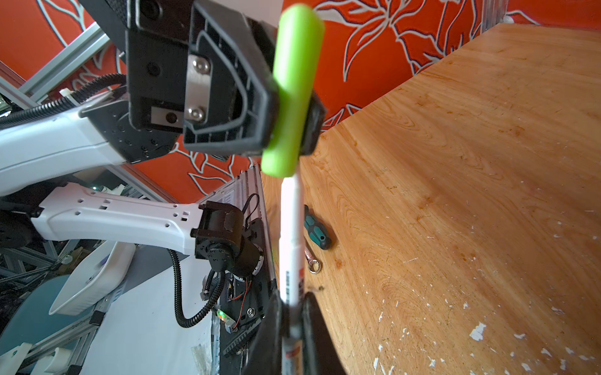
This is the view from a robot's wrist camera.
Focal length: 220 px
- Report the depth value at the lime-green pen cap at pixel [293, 89]. Measure in inches.
= 2.3
- Measured from the camera, is the spot at pixel [513, 83] farther than the white-barrelled pen at pixel [292, 228]? True or false?
= True
- Which is nearer in depth, the spot at pixel [71, 205] or the spot at pixel [173, 309]?
= spot at pixel [71, 205]
- The spot at pixel [426, 119] — depth in inches?
= 18.2
- Tell me how far into the scene the spot at pixel [441, 105] sits, measured from the camera. Measure in inches.
= 18.3
- At what distance from the camera does the spot at pixel [402, 175] appear in inches?
= 16.0
